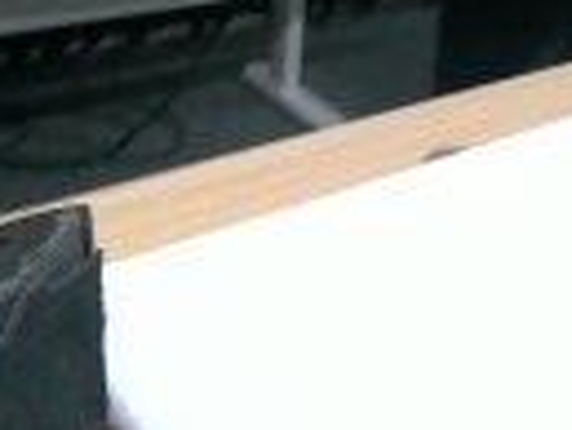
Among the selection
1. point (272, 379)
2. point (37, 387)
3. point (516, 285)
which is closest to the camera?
point (37, 387)

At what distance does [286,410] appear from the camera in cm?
41.3

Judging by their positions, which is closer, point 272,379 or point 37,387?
point 37,387

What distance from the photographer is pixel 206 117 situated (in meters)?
2.11

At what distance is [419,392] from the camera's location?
42.5 cm

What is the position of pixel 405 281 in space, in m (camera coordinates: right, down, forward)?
(0.063, 0.034, 0.493)

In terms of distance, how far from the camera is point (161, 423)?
0.40 metres

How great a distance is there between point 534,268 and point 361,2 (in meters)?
2.31

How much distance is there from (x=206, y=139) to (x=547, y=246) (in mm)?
1539

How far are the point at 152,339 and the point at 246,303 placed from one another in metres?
0.05

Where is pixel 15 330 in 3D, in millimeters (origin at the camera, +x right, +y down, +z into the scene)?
(-22, 9, 82)

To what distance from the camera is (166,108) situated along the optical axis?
2133 millimetres

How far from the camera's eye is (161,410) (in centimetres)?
41.0

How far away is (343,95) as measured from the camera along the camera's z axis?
7.548 ft

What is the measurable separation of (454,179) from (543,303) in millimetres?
123

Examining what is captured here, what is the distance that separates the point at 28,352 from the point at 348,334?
0.38m

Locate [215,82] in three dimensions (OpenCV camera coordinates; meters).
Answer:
(-0.156, -0.308, 2.250)

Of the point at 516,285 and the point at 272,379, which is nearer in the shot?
the point at 272,379

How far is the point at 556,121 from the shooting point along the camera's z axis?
706 millimetres

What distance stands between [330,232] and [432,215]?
6.3cm

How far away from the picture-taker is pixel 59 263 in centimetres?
9.2

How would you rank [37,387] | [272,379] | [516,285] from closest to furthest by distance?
[37,387] < [272,379] < [516,285]
